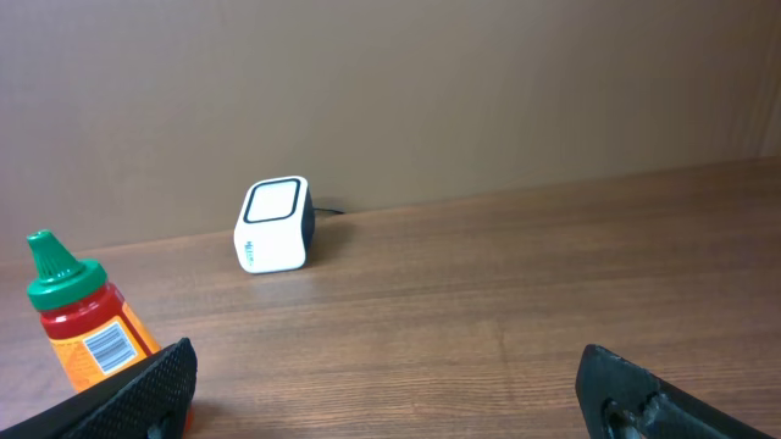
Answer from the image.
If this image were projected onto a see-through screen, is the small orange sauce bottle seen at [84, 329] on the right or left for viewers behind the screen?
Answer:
Right
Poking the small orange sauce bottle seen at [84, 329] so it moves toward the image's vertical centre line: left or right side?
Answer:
Left
